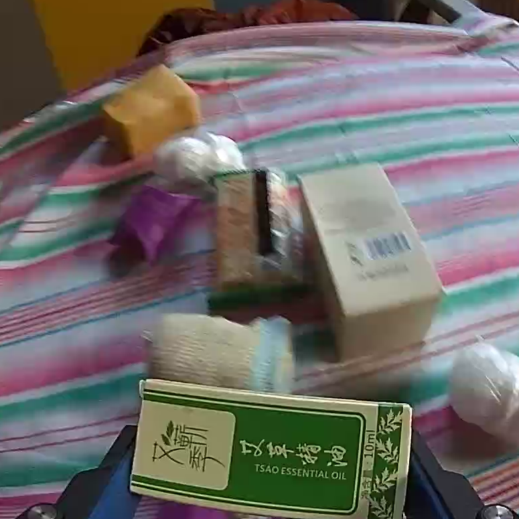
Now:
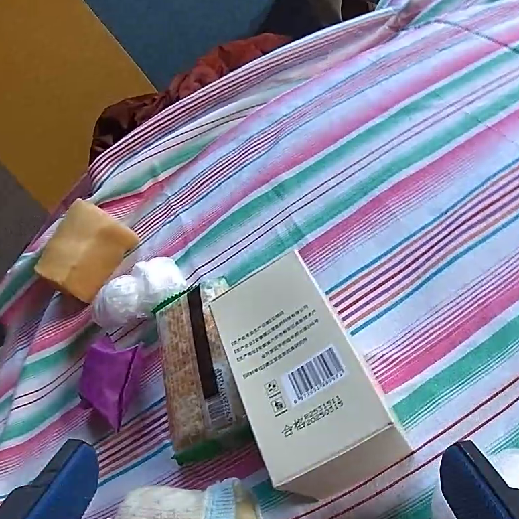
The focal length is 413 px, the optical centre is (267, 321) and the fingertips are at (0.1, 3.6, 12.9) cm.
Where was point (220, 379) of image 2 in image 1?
[277, 243]
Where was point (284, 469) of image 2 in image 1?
[353, 303]
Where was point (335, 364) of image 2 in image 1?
[405, 244]
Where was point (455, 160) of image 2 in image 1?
[489, 160]
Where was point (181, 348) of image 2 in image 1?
[240, 211]
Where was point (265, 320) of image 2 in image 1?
[349, 200]
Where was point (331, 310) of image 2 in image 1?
[402, 209]
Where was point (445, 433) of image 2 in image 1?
[451, 336]
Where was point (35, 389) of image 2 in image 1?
[51, 219]
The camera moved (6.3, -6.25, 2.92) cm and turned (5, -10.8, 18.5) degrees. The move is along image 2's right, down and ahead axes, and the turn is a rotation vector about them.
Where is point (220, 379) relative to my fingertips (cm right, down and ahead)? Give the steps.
Same point in image 1: (277, 243)
Lens distortion: small
Corrected for the turn = (277, 243) rotated by (-5, 10.8, -18.5) degrees = (334, 267)
Disparity in x = 334 - 220 = 114 px
Pixels from centre = 334 - 267 = 67 px
Depth = (focal length * move right - pixels from centre * move ahead) / disparity = (413 * 6.3 - 67 * 2.92) / 114 = (2601.9 - 195.64) / 114 = 2406.26 / 114 = 21.1 cm
Right of the camera = (x - centre x) * depth / focal length = (220 - 267) * 21.1 / 413 = -2.4 cm
Down from the camera = (y - centre y) * depth / focal length = (379 - 321) * 21.1 / 413 = 3.0 cm
From the fingertips = (right, down, depth) - fingertips = (-2.4, 3.0, 21.1) - (0.1, 3.6, 12.9) = (-2.5, -0.6, 8.2) cm
Between the fingers? no
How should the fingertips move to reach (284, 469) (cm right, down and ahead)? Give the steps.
Same point in image 1: (353, 303)
Lens distortion: small
Corrected for the turn = (353, 303) rotated by (-5, 10.8, -18.5) degrees = (432, 298)
Disparity in y = 298 - 469 = -171 px
Pixels from centre = 298 - 321 = -23 px
Depth = (focal length * move down - pixels from centre * move ahead) / disparity = (413 * (-6.25) - (-23) * 2.92) / (-171) = (-2581.25 - (-67.16)) / (-171) = -2514.09 / (-171) = 14.7 cm
Right of the camera ~ 0.6 cm
Down from the camera ~ 5.5 cm
From the fingertips = (right, down, depth) - fingertips = (0.6, 5.5, 14.7) - (0.1, 3.6, 12.9) = (0.5, 1.9, 1.8) cm
Between the fingers? no
